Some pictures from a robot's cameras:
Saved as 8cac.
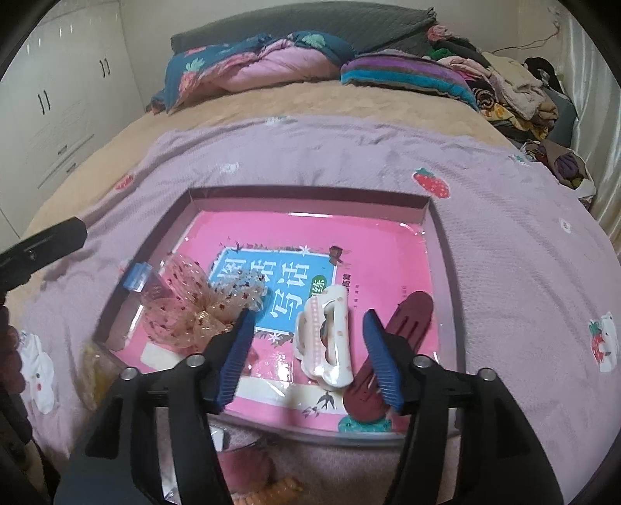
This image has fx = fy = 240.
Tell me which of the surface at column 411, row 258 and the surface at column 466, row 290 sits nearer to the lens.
the surface at column 466, row 290
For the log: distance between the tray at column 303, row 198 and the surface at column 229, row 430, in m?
0.24 meters
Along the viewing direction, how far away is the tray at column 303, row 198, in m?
0.27 meters
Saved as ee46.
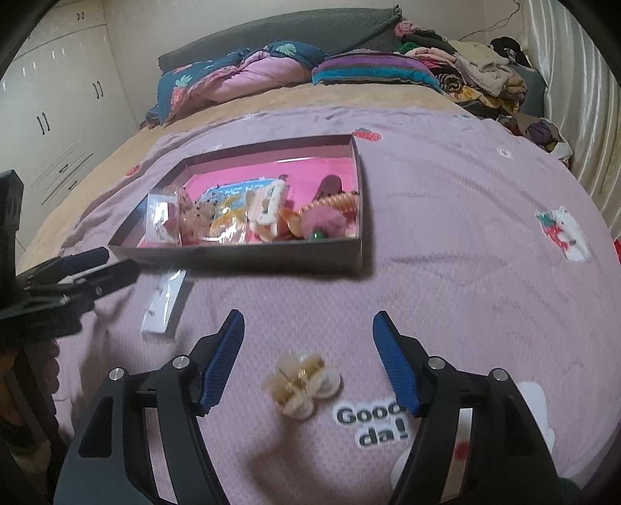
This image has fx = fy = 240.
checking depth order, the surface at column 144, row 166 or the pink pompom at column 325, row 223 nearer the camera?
the pink pompom at column 325, row 223
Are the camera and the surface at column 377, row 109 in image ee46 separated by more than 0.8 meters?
no
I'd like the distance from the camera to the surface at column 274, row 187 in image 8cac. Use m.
0.27 meters
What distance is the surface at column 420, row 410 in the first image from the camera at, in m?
0.05 meters
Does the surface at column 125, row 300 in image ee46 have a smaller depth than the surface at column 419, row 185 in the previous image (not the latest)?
yes
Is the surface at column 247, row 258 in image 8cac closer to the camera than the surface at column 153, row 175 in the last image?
yes
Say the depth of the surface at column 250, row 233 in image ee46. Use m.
0.24 meters
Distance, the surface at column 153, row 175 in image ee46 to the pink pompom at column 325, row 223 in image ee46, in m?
0.43 meters
